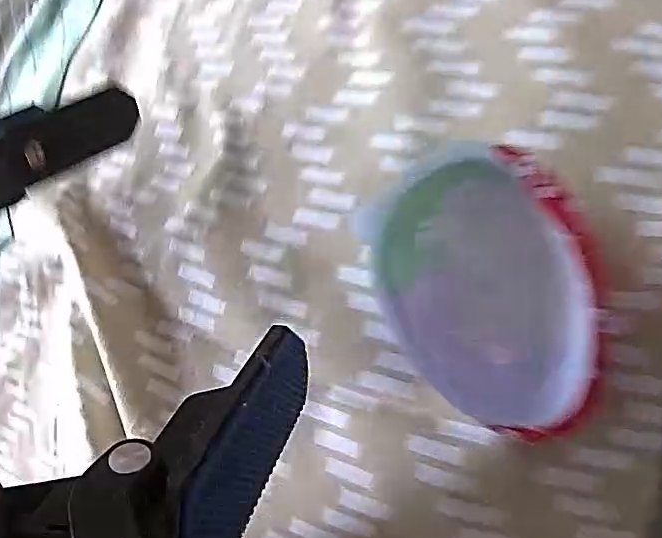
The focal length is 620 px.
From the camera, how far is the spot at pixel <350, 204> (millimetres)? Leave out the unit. 184
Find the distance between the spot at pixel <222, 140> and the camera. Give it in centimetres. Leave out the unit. 21.4
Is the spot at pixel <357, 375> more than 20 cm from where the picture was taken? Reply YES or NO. NO
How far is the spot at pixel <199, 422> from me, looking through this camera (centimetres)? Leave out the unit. 9.4
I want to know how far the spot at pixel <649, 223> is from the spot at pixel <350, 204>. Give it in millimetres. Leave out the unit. 87
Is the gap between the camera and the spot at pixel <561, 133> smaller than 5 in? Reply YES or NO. NO
